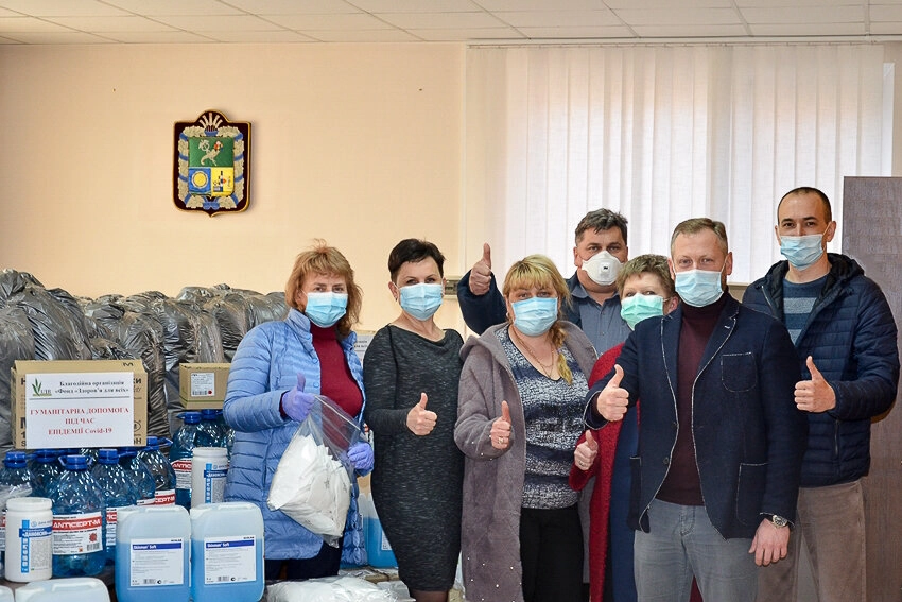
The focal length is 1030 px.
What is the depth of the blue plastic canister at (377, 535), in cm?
312.1
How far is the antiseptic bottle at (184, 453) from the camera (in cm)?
299.8
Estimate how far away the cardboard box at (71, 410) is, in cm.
249.0
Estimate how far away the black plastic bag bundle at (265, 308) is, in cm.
405.1
